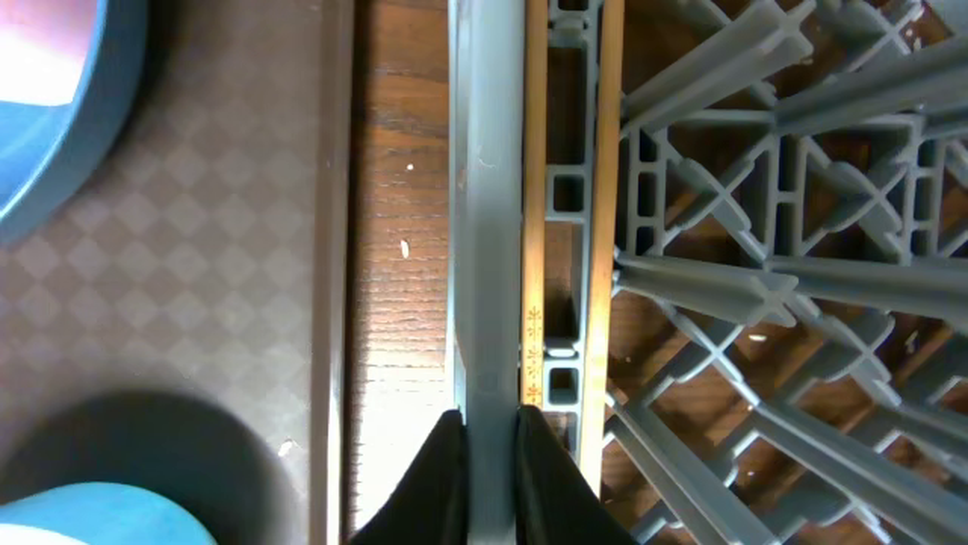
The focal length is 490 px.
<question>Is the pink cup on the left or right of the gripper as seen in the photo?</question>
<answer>Left.</answer>
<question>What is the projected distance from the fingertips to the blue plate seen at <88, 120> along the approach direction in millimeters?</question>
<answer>65 mm.</answer>
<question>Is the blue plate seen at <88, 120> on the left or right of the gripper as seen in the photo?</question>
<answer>Left.</answer>
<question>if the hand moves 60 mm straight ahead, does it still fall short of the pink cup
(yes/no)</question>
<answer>Yes.</answer>
